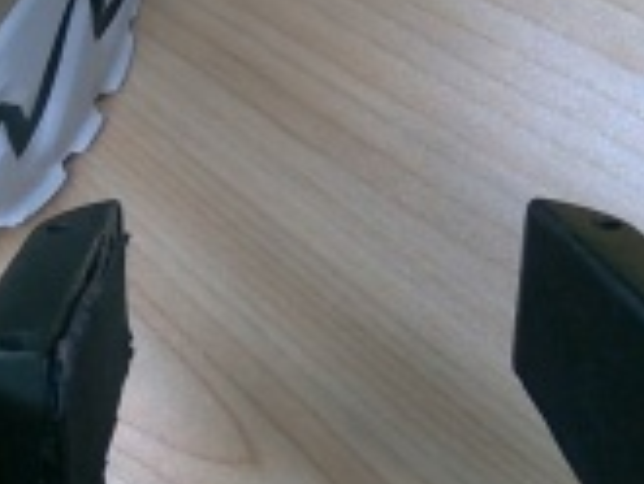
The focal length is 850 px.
Seen from the camera, pixel (64, 396) lies at a depth of 2.9 inches.
Measured point to point, pixel (228, 337) and pixel (220, 122) are 1.7 inches apart.
The distance from the camera to pixel (431, 130) is 6.7 inches.
The camera's distance to pixel (427, 279) comes out to 6.5 inches.
The camera sees pixel (228, 337) at a depth of 6.4 inches.
In this image, the depth of pixel (267, 282) is roughly 6.5 inches.
The actual distance between pixel (458, 177) and pixel (267, 282) is close to 1.7 inches.
Along the camera's viewing axis, pixel (220, 122) is 6.6 inches out.
